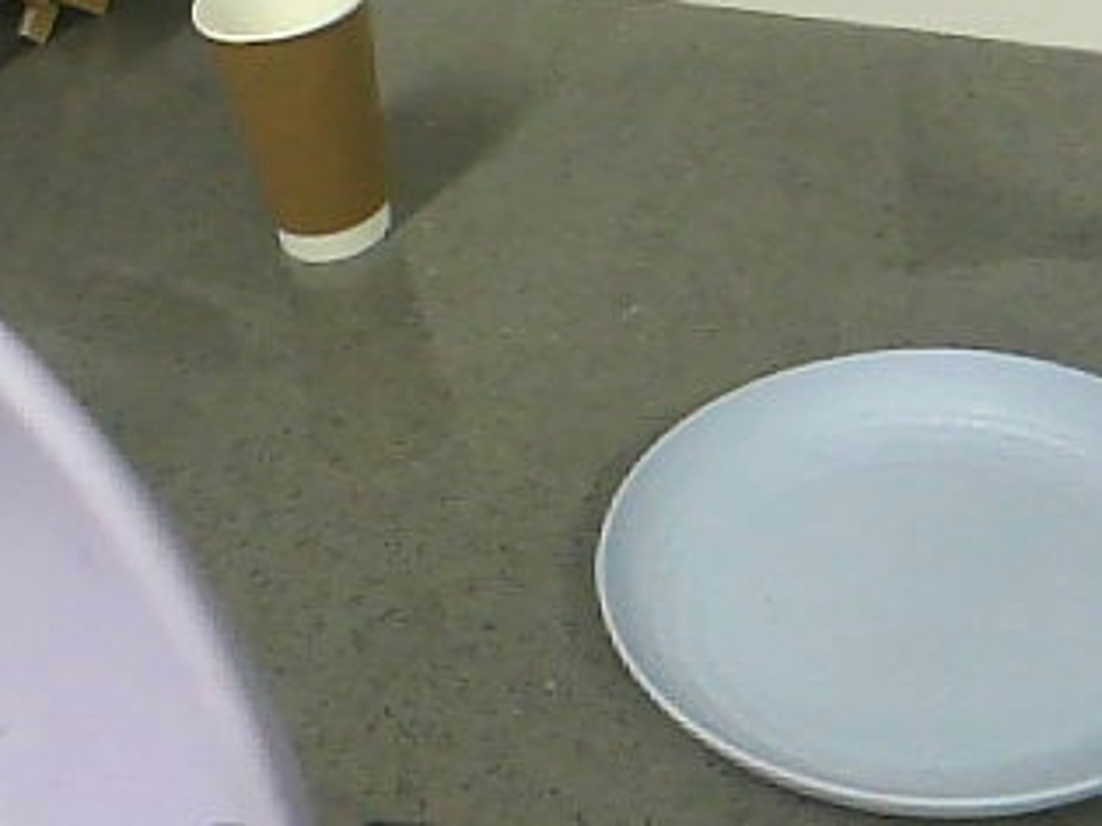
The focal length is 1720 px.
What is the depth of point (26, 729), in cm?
15.9
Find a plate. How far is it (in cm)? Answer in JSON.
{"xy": [946, 582], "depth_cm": 62.2}
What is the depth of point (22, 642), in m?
0.15
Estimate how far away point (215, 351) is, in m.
0.84
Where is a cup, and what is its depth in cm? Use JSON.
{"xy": [278, 15], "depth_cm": 85.9}
